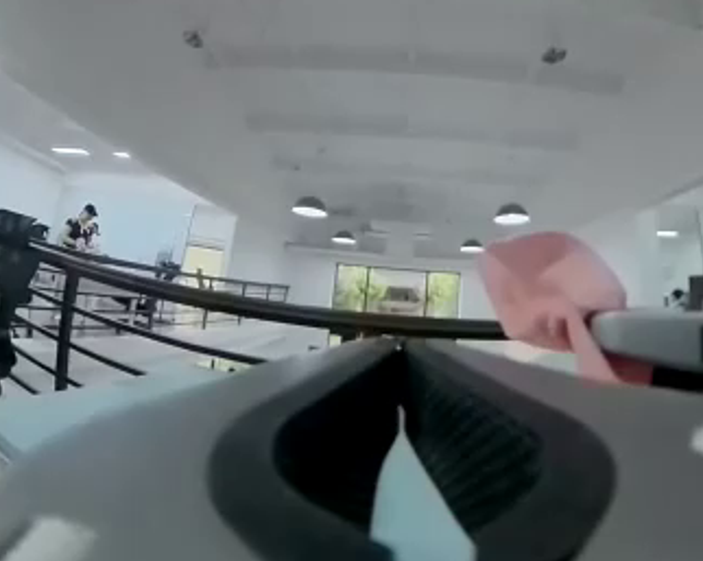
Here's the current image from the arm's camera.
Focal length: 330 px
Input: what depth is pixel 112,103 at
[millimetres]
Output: 2773 mm
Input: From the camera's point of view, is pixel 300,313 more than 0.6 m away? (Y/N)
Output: Y
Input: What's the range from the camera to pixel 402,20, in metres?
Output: 2.619 m
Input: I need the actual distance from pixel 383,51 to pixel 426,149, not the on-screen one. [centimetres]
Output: 228.1 cm
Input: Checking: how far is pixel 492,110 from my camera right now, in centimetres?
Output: 399.8 cm
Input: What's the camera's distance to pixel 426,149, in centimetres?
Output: 519.7 cm
